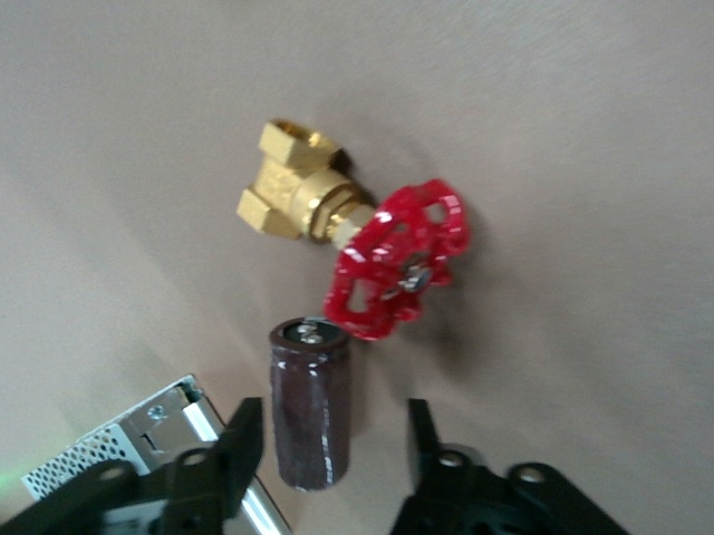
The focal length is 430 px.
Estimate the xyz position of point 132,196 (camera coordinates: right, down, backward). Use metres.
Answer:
(-0.105, -0.035, -0.197)

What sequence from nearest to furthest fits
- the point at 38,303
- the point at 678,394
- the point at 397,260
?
the point at 397,260 < the point at 678,394 < the point at 38,303

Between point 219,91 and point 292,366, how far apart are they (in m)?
0.107

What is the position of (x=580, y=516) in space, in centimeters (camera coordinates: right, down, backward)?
(4.7, 5.3, -9.2)

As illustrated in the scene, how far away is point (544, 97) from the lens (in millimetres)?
122

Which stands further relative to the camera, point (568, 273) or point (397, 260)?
point (568, 273)

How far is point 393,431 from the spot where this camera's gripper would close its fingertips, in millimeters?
26

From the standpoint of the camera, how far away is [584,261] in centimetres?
13.0

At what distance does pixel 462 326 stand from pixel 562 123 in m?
0.071

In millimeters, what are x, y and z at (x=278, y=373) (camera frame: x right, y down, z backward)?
(-29, 36, -153)

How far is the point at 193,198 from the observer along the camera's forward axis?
18.3 centimetres

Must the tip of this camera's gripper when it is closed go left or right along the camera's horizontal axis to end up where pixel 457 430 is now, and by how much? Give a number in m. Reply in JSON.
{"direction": "right", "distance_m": 0.047}

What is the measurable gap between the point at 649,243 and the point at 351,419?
12.6cm

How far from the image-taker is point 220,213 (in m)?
0.179

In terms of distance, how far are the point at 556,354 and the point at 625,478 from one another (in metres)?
0.049

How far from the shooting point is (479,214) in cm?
13.8

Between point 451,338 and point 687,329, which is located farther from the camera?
point 451,338

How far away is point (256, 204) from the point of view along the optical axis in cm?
14.2

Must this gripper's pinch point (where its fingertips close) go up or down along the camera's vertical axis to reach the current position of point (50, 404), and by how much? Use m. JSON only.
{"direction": "down", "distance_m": 0.022}

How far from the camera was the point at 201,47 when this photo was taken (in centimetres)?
16.1

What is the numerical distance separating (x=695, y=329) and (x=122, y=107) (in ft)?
0.741

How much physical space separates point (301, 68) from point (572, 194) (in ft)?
0.320

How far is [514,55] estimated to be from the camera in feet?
0.399

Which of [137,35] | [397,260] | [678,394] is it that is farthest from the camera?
[137,35]

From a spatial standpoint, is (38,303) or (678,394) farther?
(38,303)

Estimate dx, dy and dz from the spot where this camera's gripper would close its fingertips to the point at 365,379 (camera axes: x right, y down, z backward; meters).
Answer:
(0.012, -0.019, -0.009)

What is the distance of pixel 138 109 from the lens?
181mm
